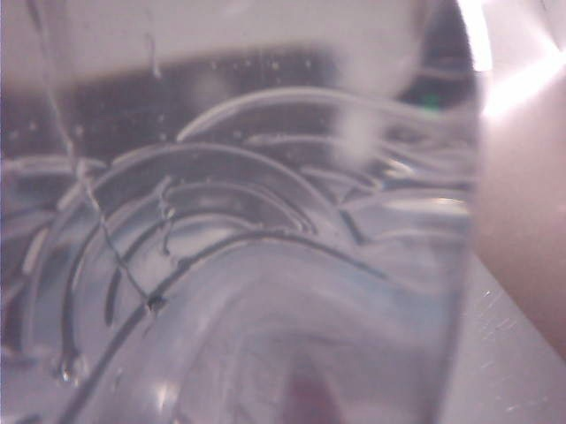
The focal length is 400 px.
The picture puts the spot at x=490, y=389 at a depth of 35cm.
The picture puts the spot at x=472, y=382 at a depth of 34cm.
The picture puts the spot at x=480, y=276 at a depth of 41cm.
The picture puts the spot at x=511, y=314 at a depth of 41cm.
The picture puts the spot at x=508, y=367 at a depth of 37cm.
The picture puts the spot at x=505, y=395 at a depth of 36cm.
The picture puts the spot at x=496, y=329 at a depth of 39cm.
